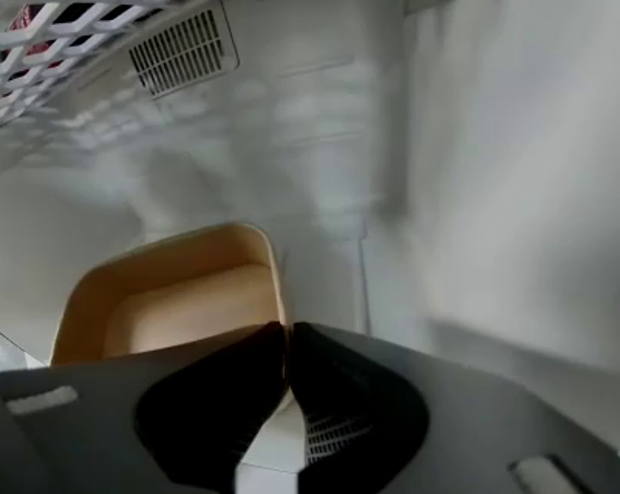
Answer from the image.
Measured from the camera, the spot at pixel [398, 184] is 8 inches away.
Of the two, the spot at pixel [359, 141] and the spot at pixel [172, 203], the farther is the spot at pixel [172, 203].
The z-distance from the camera to the spot at pixel [269, 11] is 4 inches.
